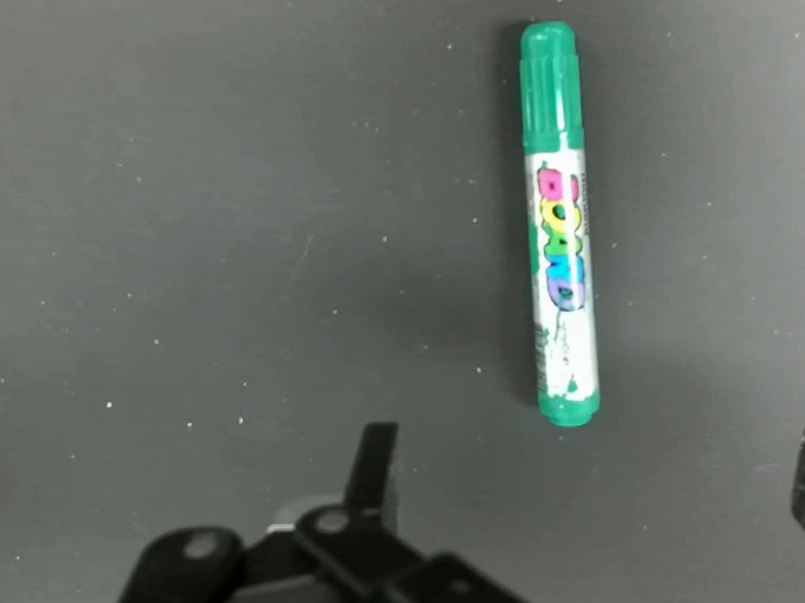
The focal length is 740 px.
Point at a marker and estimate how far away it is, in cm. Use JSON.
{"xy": [561, 240], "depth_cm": 21.5}
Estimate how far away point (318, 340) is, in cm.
24.8
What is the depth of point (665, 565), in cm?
28.1
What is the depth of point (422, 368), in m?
0.251
